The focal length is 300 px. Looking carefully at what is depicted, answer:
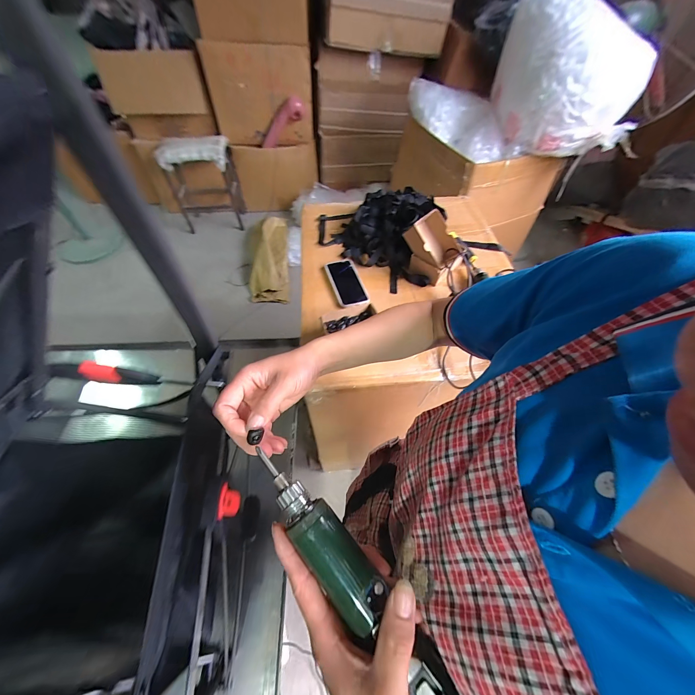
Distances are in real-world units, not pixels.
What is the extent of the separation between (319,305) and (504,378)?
56.9cm

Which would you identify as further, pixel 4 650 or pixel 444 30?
pixel 444 30

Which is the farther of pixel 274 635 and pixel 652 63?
pixel 652 63

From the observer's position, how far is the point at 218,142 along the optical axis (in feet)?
5.616

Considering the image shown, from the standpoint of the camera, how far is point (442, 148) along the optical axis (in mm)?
1346

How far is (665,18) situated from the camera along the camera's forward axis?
4.191ft

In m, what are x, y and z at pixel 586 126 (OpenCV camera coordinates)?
(0.975, -0.902, 1.204)

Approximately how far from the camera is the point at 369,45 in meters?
1.604

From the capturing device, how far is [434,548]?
23.5 centimetres

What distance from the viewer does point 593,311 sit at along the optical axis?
0.207 m

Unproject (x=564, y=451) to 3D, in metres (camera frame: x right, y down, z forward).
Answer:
(0.128, 0.061, 0.174)

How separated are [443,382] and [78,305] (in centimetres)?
206.9

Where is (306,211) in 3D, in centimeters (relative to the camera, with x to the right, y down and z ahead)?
(-13.1, -43.3, 94.0)

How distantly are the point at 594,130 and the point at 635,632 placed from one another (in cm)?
173.4

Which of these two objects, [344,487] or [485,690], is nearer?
[485,690]

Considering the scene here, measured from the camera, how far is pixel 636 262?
19.8 centimetres

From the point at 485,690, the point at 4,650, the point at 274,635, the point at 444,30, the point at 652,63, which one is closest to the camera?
the point at 485,690

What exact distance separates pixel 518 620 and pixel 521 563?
3.2cm

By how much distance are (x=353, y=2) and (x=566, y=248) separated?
1986 mm

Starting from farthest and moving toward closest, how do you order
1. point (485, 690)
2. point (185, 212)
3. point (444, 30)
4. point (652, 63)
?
point (185, 212)
point (444, 30)
point (652, 63)
point (485, 690)

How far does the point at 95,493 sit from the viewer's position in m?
0.473

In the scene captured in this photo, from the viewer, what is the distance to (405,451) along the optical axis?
1.094 ft

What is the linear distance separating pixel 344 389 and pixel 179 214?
224.5cm
